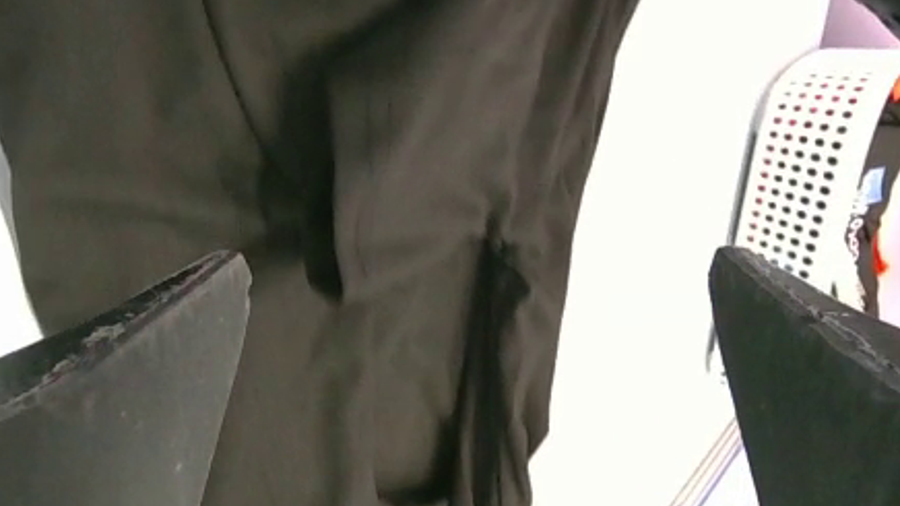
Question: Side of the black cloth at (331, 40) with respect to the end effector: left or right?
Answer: Left!

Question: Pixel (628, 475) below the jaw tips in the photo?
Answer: Yes.

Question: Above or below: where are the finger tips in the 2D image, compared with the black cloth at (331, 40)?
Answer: Below.

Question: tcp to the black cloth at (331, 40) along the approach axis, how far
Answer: 89mm.

